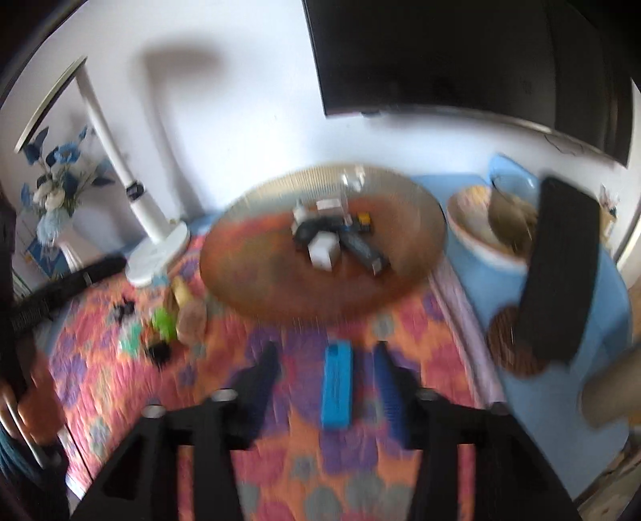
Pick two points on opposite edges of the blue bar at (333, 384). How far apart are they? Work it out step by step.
Actual span ≈ 2.7 cm
Endpoints: (322, 384), (354, 386)
Apparent span = √((354 - 322)² + (386 - 384)²) = 32 px
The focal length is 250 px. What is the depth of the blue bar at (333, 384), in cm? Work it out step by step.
Depth = focal length × actual span / apparent span = 250 × 2.7 / 32 = 21.1 cm
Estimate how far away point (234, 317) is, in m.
0.278
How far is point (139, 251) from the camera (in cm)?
40.2
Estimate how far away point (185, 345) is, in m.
0.263
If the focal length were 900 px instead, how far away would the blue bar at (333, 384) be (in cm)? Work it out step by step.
Depth = focal length × actual span / apparent span = 900 × 2.7 / 32 = 75.9 cm
